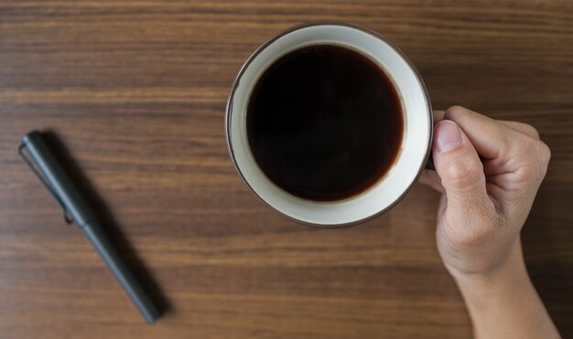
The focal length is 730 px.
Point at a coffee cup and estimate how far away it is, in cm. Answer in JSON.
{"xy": [405, 145], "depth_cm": 36.4}
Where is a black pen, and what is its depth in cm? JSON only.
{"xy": [85, 218], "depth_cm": 39.9}
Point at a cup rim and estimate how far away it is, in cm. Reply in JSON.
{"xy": [326, 24], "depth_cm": 33.4}
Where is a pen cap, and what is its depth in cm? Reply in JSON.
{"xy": [58, 178], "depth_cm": 40.0}
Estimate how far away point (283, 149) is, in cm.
36.7
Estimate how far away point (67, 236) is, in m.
0.410
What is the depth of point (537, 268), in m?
0.406
